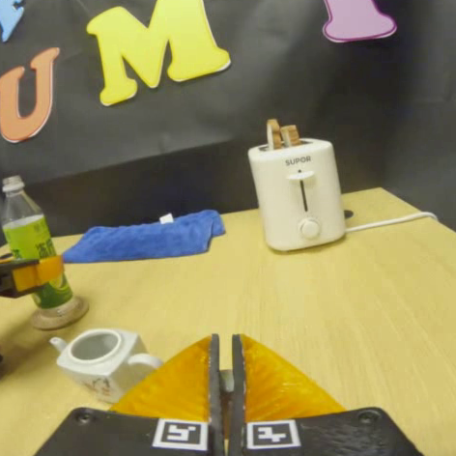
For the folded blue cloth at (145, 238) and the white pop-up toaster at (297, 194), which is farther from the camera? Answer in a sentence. I'd go with the folded blue cloth.
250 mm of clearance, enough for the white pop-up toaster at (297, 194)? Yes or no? yes
